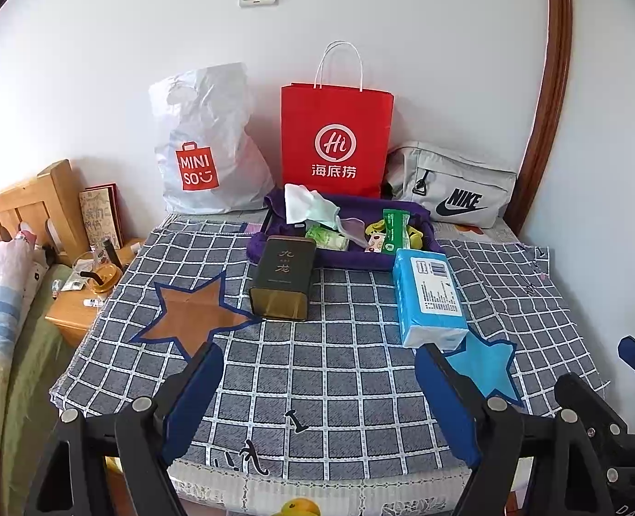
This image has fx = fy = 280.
(1) Camera distance of the point at (253, 346), in meters?
Solution: About 0.356 meters from the camera.
(2) Please compare the point at (137, 291) and the point at (317, 499) and say which is nearer to the camera.
Solution: Looks like the point at (317, 499).
(3) Please tell me the depth of the point at (289, 308) as seen from the camera. [meters]
Solution: It's 0.382 meters away.
